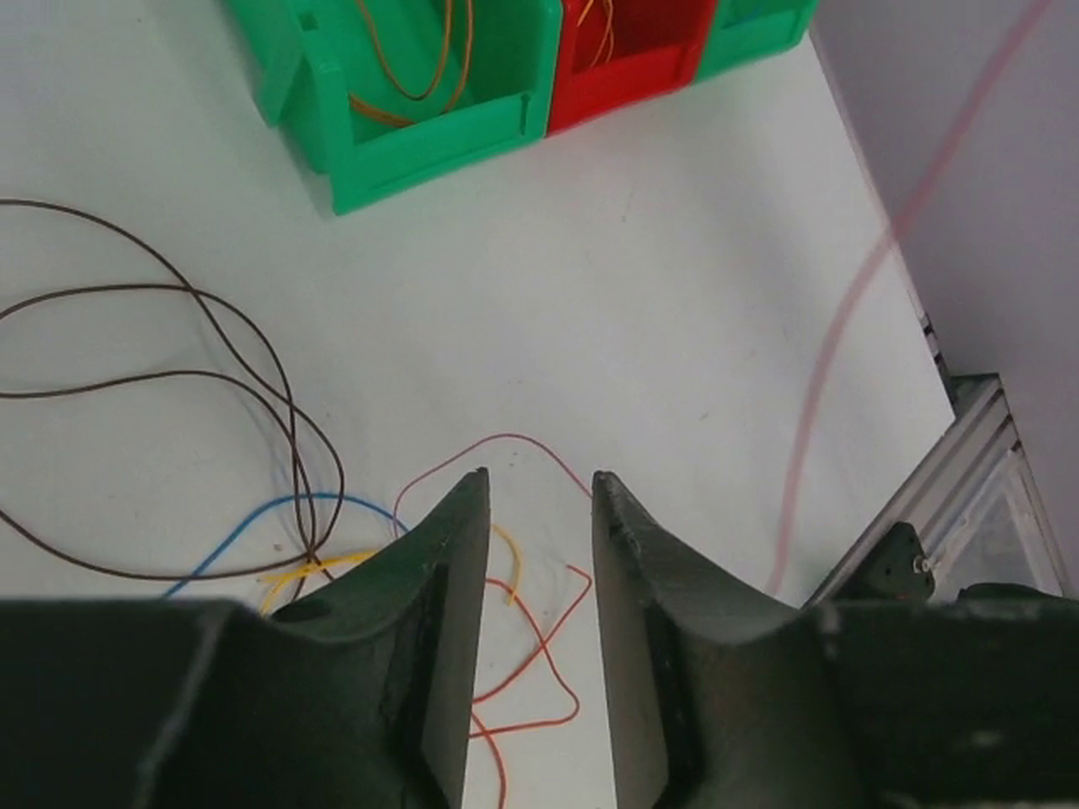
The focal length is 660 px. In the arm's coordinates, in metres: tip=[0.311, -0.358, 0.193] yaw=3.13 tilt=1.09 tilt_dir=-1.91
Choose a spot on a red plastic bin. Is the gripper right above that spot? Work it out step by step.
Red plastic bin: pixel (661, 34)
Where the gripper would land: (335, 487)
Offset right in the image ≈ 0.171 m
Offset up in the image ≈ 0.266 m
Image right, in the arm's axes = (cos(yaw), sin(yaw)) = (cos(3.13), sin(3.13)) = (-1.000, 0.012)
Image up, in the arm's axes = (-sin(yaw), cos(yaw)) = (-0.012, -1.000)
Move = offset right × image right + offset up × image up = 0.171 × (-1.000, 0.012) + 0.266 × (-0.012, -1.000) = (-0.174, -0.264) m
New position = tip + move = (0.311, -0.358) + (-0.174, -0.264) = (0.137, -0.622) m
Length of the move = √((-0.174)² + (-0.264)²) = 0.316 m
Lined up (within 0.02 m)? 0.316 ≥ 0.02, so no
